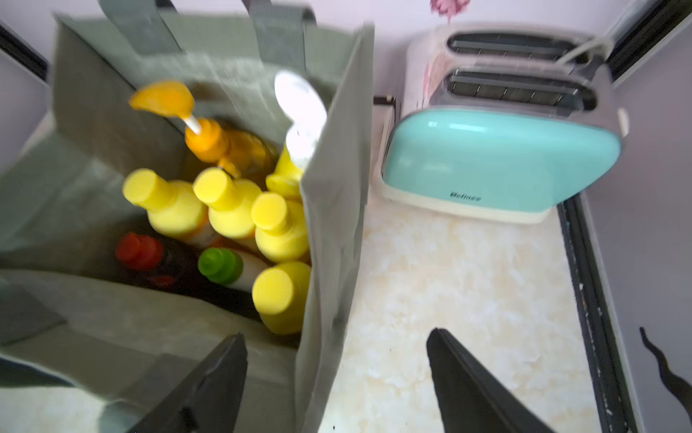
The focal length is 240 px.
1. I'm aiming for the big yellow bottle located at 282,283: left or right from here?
left
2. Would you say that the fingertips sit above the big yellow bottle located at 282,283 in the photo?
no
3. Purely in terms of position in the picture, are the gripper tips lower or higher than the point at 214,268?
lower
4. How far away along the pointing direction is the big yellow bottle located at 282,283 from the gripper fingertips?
approx. 0.065 m
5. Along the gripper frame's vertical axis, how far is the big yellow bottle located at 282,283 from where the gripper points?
down 0.030 m
